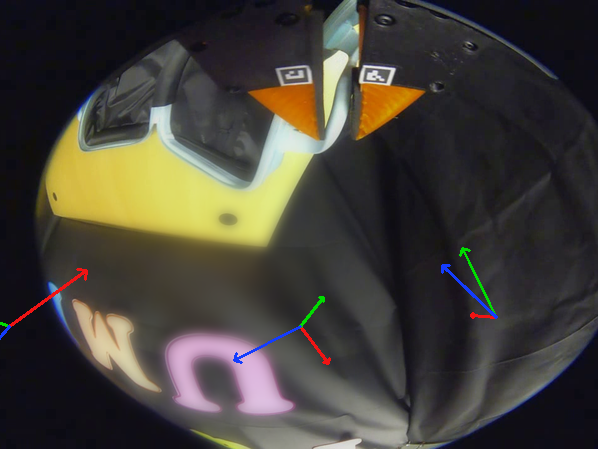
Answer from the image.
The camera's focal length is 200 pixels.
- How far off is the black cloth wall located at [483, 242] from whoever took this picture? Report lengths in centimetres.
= 29.2
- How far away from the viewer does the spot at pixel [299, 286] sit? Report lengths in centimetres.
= 61.2
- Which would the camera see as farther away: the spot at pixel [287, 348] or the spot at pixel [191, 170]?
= spot at pixel [287, 348]
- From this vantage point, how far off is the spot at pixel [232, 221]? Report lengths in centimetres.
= 55.0
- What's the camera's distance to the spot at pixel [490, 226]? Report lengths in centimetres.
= 27.6
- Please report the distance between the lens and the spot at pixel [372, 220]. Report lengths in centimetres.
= 70.5
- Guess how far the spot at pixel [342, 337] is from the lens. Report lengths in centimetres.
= 51.3
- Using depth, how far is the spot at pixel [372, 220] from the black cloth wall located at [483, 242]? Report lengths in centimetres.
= 43.6
